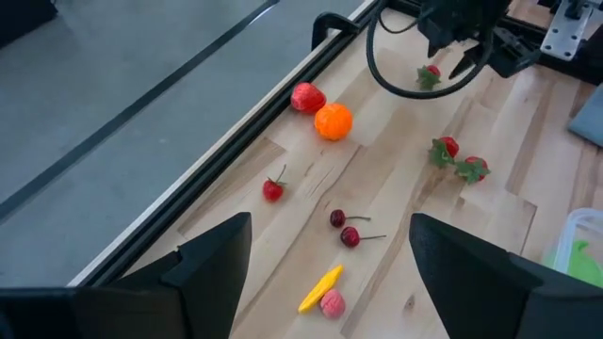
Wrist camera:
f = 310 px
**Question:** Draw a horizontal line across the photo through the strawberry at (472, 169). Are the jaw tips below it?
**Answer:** yes

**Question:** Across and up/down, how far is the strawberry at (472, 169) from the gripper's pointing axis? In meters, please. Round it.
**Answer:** right 0.20 / down 0.07

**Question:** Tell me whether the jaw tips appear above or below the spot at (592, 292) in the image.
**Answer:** above

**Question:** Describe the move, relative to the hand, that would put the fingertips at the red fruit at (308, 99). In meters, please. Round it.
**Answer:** left 0.00 / up 0.01 / forward 0.35

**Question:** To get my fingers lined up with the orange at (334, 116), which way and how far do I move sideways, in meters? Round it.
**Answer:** right 0.03

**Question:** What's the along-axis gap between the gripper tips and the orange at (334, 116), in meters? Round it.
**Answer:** 0.32

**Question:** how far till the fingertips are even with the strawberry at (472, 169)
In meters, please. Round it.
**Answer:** 0.27

